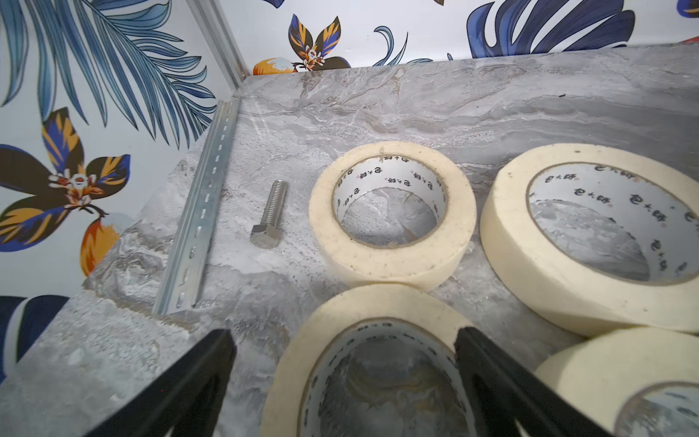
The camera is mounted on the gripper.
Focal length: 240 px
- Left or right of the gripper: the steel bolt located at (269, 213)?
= left
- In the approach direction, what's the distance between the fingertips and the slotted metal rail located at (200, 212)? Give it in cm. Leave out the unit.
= 15.2
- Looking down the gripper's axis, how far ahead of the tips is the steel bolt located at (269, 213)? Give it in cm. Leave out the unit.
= 12.3
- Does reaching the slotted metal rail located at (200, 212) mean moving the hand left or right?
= left
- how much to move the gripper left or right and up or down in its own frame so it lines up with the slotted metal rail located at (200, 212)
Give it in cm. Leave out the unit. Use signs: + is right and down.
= [-14.3, 2.8]
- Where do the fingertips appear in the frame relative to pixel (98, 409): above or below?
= above
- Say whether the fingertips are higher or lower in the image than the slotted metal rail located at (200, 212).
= lower
